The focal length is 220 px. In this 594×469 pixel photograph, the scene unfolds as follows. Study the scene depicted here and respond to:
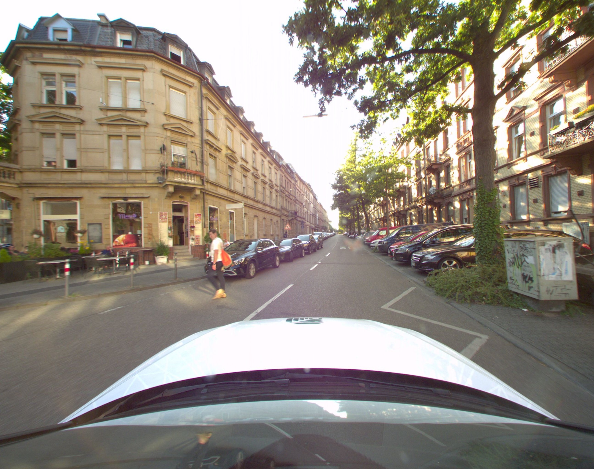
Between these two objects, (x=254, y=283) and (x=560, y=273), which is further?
(x=254, y=283)

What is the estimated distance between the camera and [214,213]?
1762 cm

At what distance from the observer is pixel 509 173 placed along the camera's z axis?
1417 cm

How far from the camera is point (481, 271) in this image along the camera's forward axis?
17.8 feet

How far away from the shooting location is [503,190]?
14754 millimetres

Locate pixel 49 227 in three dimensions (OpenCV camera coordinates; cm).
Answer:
(-1473, -31, 1300)

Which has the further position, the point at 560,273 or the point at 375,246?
the point at 375,246

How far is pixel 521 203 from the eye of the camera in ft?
45.0

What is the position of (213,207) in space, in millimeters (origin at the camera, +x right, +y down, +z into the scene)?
(-6581, -1929, 16749)

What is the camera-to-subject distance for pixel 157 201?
529 inches

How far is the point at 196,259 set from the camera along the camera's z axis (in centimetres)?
1425

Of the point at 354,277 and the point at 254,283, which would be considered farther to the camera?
the point at 354,277

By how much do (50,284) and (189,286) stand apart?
576cm

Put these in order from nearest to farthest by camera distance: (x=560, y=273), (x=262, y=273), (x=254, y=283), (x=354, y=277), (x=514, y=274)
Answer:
(x=560, y=273), (x=514, y=274), (x=254, y=283), (x=354, y=277), (x=262, y=273)

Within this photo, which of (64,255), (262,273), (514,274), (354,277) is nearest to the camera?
(514,274)

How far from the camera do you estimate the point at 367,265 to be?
429 inches

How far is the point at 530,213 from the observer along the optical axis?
1265 centimetres

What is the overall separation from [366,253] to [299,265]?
25.8 ft

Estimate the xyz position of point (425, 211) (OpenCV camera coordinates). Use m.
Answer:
(15.63, -2.73, 28.03)

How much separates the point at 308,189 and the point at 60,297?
6262cm

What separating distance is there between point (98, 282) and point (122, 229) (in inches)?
241

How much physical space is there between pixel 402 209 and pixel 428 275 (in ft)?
117

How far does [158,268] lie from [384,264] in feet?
37.9
